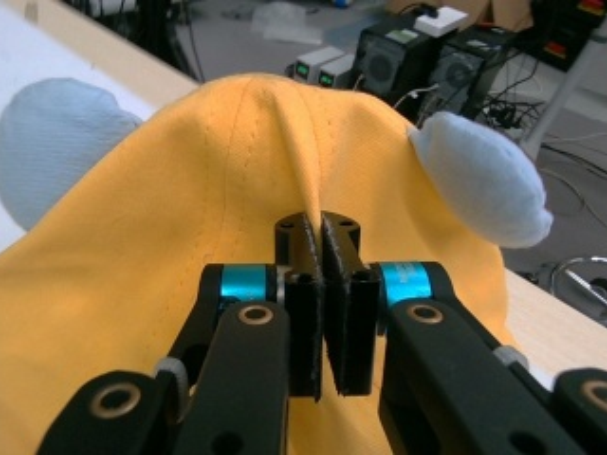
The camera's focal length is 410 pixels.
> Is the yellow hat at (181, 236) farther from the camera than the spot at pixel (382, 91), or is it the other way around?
The spot at pixel (382, 91).
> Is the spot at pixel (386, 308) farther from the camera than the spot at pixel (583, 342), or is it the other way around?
The spot at pixel (583, 342).
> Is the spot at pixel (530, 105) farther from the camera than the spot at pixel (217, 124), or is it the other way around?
The spot at pixel (530, 105).
